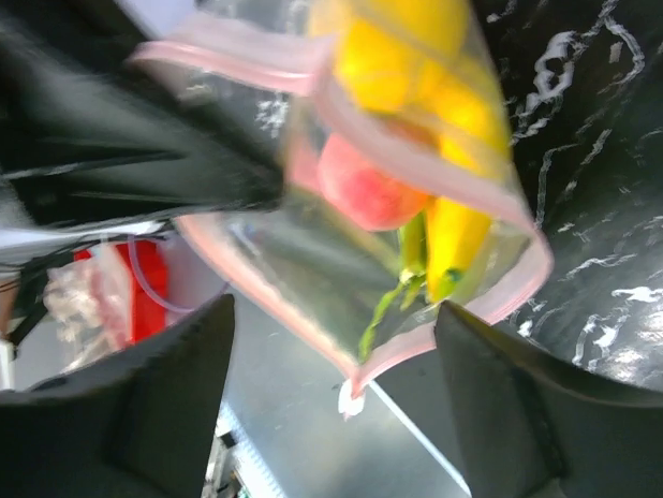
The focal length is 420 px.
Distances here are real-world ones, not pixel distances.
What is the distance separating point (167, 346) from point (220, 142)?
0.200 ft

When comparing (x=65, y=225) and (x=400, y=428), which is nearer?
(x=65, y=225)

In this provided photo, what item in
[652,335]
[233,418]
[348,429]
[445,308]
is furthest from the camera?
[233,418]

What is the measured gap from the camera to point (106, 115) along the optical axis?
116mm

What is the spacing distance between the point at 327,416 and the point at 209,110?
19.29 inches

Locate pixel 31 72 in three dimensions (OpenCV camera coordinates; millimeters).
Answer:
(-76, -45, 107)

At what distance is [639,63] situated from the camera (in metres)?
0.250

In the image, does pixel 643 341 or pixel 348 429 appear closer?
pixel 643 341

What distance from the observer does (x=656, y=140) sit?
0.250 metres

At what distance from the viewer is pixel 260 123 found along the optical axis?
1.805 ft

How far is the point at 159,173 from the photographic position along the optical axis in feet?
0.436

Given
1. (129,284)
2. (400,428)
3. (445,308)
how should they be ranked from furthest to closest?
(129,284) → (400,428) → (445,308)

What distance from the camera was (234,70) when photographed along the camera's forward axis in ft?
0.346

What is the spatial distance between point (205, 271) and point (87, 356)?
0.384 m

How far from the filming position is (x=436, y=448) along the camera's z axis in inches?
16.34

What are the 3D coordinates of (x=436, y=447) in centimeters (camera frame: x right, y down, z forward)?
(10.4, 19.8, 41.5)

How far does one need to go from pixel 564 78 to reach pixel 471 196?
0.698 ft

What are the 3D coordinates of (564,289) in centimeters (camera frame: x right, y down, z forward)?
(17.1, 3.0, 30.4)

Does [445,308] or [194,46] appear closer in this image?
[194,46]

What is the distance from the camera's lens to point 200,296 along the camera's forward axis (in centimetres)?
77.4

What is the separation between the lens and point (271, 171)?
137mm

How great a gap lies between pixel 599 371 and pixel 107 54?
342mm

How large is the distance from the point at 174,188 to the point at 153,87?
34mm
